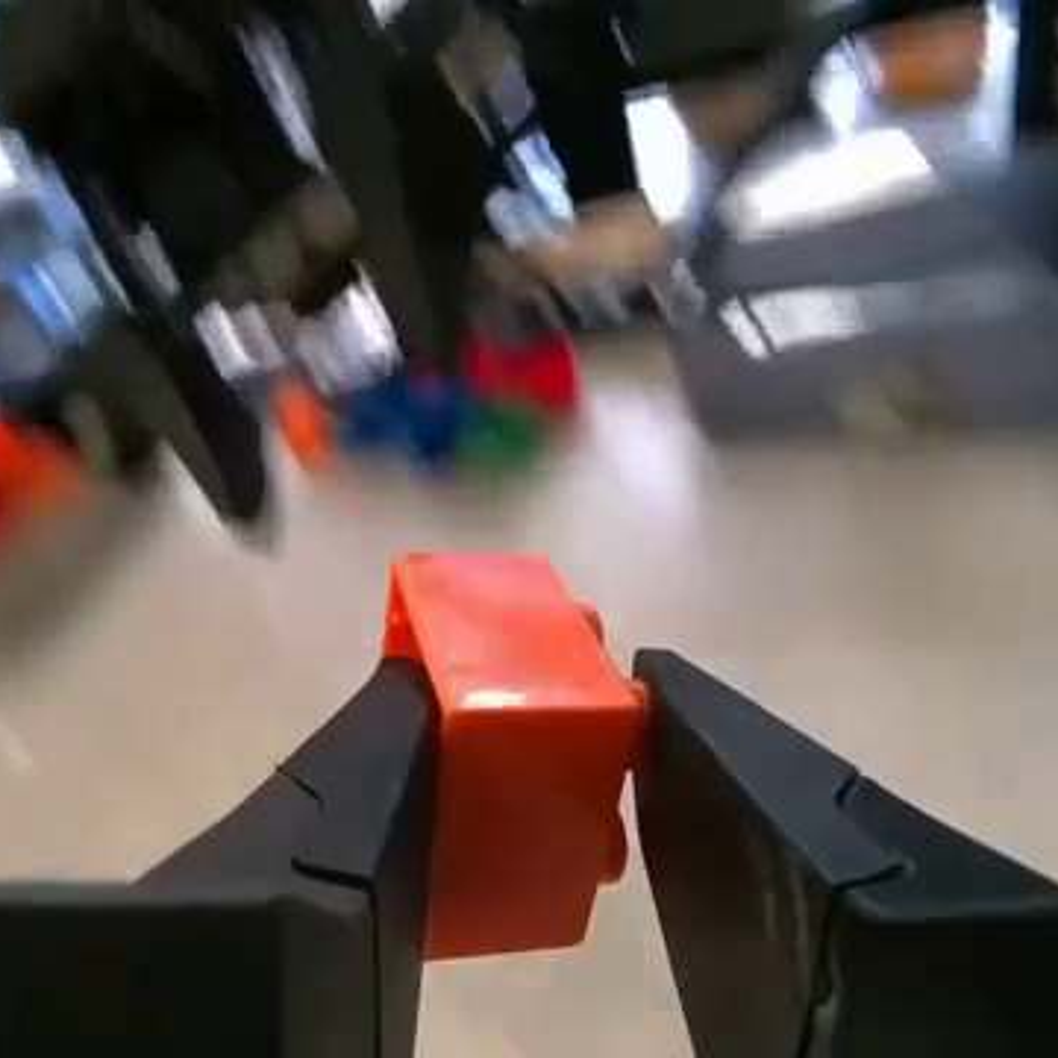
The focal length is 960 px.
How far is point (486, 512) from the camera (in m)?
0.50
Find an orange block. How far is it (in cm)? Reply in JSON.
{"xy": [504, 721], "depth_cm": 8.5}
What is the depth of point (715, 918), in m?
0.08
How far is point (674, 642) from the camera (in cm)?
39.9
